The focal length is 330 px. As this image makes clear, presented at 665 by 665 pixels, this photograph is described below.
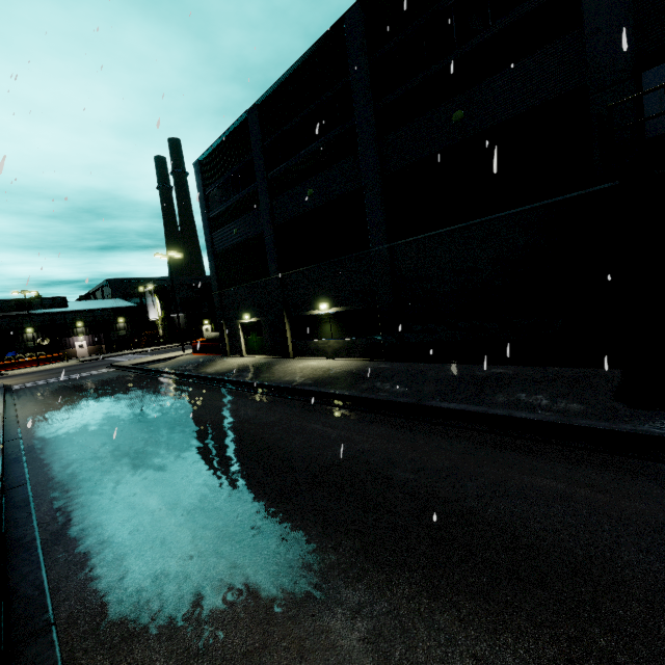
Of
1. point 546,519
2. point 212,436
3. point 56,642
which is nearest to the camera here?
point 56,642

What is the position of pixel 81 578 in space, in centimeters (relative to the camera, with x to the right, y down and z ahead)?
(-305, 299, 405)

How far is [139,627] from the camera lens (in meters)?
3.27

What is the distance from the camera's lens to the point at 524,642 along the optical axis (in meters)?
2.68

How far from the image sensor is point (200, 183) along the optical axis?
25.3 metres

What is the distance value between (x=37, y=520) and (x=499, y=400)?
9908 mm

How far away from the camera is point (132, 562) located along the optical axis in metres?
4.21

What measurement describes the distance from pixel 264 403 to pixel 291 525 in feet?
22.2

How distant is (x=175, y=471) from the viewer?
6738mm

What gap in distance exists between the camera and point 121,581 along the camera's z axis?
3.91 metres

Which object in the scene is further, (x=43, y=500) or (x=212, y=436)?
(x=212, y=436)

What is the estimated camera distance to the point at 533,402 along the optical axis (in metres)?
8.22

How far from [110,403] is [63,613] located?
502 inches

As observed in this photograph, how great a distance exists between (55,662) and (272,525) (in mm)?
2331

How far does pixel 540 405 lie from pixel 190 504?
7.85 m

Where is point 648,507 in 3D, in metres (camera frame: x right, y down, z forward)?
(3.81, 2.11, 4.00)

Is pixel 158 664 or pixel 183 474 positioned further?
pixel 183 474

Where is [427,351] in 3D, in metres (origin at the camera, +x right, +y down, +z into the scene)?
(3.99, 0.81, 13.94)

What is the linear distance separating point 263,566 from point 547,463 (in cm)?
445

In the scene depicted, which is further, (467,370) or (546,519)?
(467,370)

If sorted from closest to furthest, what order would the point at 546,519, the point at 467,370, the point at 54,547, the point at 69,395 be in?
the point at 546,519 < the point at 54,547 < the point at 467,370 < the point at 69,395

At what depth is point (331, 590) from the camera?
3406 mm

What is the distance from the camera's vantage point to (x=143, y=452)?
8016 millimetres
